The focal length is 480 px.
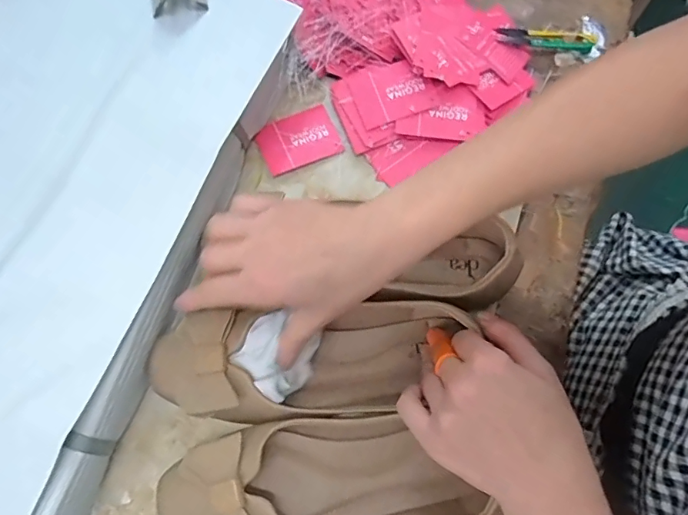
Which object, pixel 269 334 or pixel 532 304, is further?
pixel 532 304

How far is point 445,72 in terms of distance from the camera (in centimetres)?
42.5

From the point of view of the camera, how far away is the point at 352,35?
17.27 inches

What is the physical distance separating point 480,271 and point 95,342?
301 millimetres

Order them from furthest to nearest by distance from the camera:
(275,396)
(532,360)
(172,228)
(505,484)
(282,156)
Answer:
(282,156)
(172,228)
(275,396)
(532,360)
(505,484)

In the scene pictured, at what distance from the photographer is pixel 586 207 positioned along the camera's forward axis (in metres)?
0.430

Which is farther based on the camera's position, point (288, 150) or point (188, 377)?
point (288, 150)

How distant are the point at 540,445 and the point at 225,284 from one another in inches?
8.48

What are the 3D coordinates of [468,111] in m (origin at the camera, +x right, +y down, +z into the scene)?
(0.114, -0.134, 0.436)

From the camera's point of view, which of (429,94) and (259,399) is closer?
(259,399)

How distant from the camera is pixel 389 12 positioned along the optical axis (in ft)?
1.488

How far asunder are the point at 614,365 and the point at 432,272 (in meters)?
0.161

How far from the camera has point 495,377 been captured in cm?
27.4

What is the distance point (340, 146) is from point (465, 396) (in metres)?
0.257

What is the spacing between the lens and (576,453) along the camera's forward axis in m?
0.269

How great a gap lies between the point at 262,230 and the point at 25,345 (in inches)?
7.71

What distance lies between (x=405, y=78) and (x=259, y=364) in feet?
0.929

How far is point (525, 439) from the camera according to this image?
26.8 cm

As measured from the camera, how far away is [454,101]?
0.435m

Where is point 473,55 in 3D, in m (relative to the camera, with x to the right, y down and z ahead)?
(0.122, -0.190, 0.446)

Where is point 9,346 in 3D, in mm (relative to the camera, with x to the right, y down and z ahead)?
(-238, 63, 338)

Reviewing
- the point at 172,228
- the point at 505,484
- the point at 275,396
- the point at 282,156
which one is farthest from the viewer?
the point at 282,156

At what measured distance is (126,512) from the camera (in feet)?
1.168
